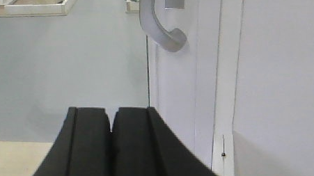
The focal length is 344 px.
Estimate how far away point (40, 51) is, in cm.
58.8
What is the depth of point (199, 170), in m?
0.081
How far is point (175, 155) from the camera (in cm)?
8.7
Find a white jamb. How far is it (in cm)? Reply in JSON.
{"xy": [224, 23], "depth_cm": 51.1}
